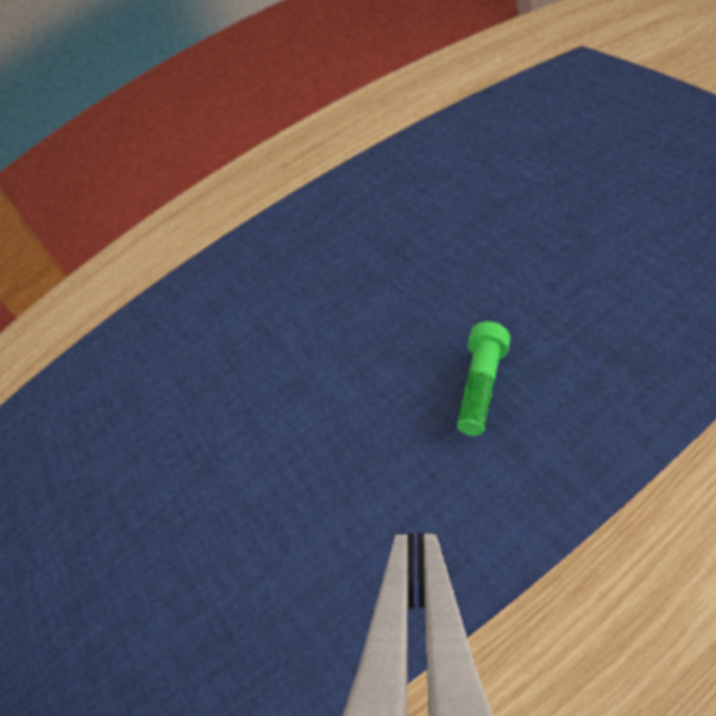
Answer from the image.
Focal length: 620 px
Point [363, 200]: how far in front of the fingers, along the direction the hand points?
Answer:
0.299 m forward.
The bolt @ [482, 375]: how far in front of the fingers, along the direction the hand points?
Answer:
0.148 m forward.
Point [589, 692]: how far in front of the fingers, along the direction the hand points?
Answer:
0.046 m forward.
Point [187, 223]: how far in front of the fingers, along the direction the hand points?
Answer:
0.340 m forward.
